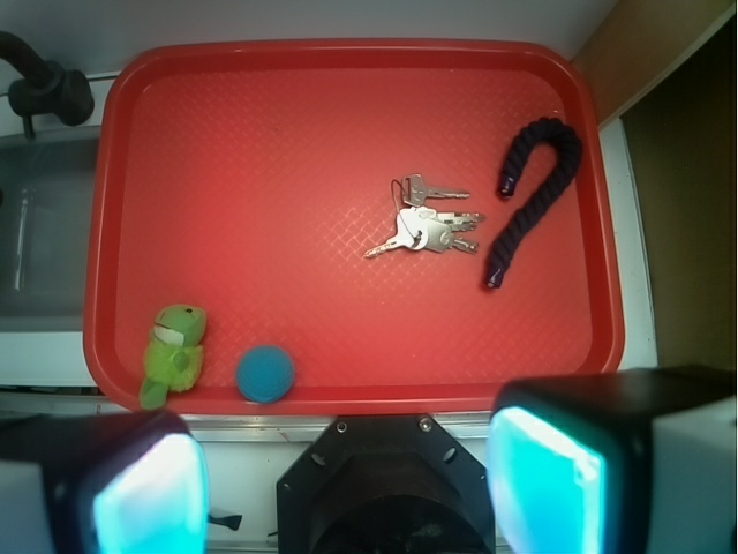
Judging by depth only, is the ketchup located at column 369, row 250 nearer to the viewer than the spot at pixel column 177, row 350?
Ketchup not visible
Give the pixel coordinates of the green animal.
column 174, row 353
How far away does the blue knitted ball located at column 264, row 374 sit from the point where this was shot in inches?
Roughly 10.7 inches
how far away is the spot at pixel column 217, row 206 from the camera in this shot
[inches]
Roughly 12.5 inches
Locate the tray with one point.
column 253, row 172
